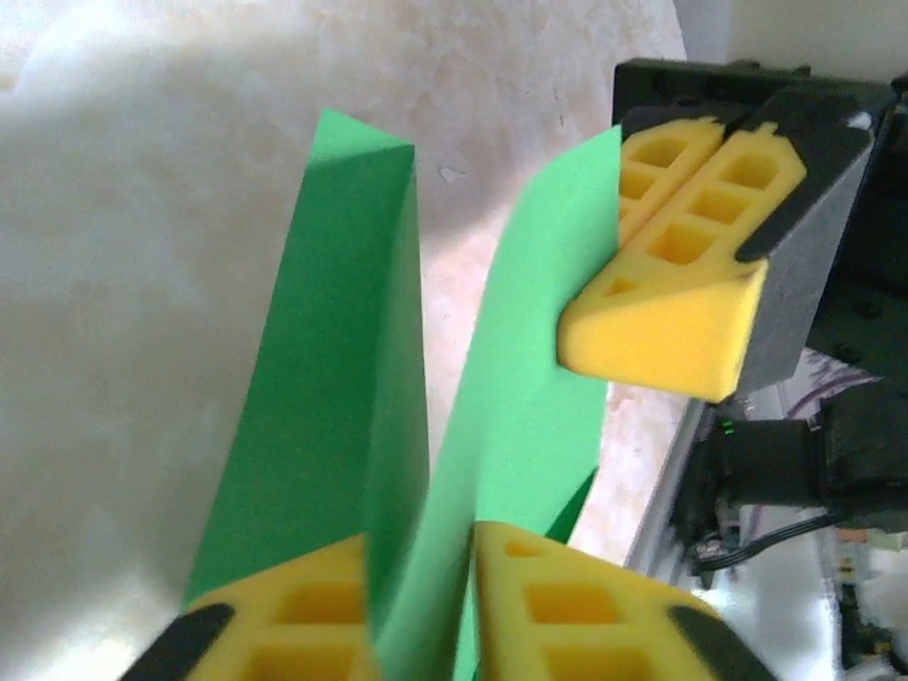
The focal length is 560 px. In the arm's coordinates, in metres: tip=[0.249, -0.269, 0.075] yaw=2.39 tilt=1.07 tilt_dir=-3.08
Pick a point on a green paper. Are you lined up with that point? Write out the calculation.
Green paper: at (291, 467)
Where the gripper would land if lowered vertically: (263, 530)
Offset right in the picture ≈ 0.005 m
Offset up in the picture ≈ 0.015 m
Picture right, in the arm's axes = (cos(yaw), sin(yaw)) = (cos(2.39), sin(2.39)) = (-0.731, 0.683)
Picture up, in the arm's axes = (-sin(yaw), cos(yaw)) = (-0.683, -0.731)
Move = offset right × picture right + offset up × picture up = 0.005 × (-0.731, 0.683) + 0.015 × (-0.683, -0.731) = (-0.014, -0.008) m
Goal = tip + move = (0.249, -0.269) + (-0.014, -0.008) = (0.235, -0.277) m
Distance to move = √((-0.014)² + (-0.008)²) = 0.016 m
Lined up (within 0.02 m)? 0.016 < 0.02, so yes
